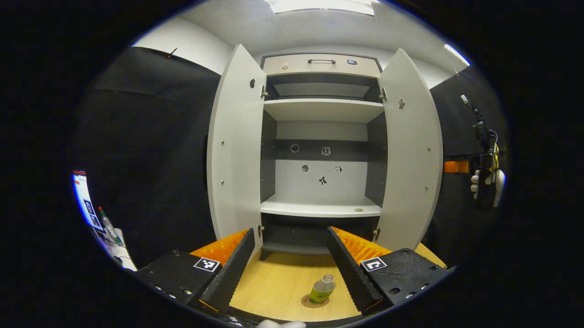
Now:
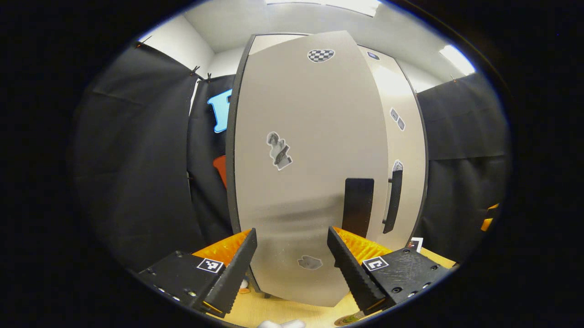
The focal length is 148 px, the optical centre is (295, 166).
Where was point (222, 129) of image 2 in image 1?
hidden
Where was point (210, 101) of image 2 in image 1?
hidden
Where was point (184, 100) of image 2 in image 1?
hidden
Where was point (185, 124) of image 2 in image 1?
hidden
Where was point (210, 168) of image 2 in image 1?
hidden
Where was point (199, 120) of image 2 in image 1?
hidden
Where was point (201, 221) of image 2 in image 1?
hidden
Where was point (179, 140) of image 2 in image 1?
hidden
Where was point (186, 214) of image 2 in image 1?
hidden
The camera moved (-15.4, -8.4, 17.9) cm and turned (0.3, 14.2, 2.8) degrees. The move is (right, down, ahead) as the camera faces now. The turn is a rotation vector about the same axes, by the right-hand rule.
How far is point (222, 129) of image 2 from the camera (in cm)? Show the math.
In image 1: hidden, so can't triangulate
Estimated depth ≈ 83.6 cm
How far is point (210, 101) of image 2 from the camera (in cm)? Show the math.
In image 1: hidden, so can't triangulate
Estimated depth ≈ 80.6 cm
